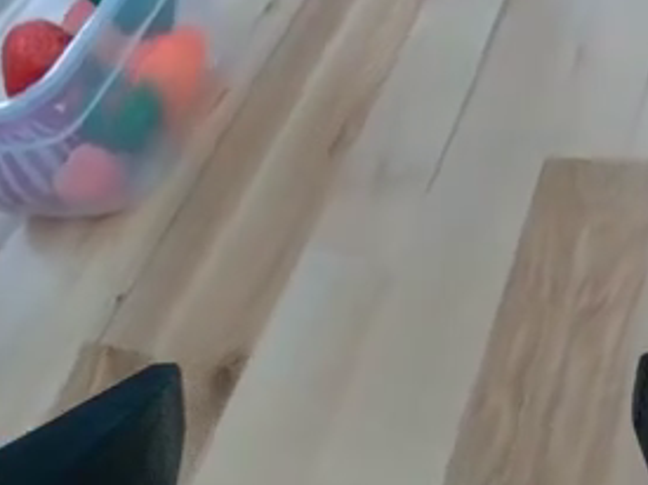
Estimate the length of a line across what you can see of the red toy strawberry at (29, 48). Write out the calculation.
True span ≈ 3.8 cm
Edges: (2, 76), (54, 24)
Span in pixels = √((54 - 2)² + (76 - 24)²) = 74 px
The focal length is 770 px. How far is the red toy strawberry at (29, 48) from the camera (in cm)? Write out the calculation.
Depth = focal length × true span / span in pixels = 770 × 3.8 / 74 = 39.5 cm
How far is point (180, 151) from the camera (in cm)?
39.7
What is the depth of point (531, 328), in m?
0.262
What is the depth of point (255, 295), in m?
0.316
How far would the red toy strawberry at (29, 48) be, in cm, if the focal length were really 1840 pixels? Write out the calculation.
Depth = focal length × true span / span in pixels = 1840 × 3.8 / 74 = 94.5 cm
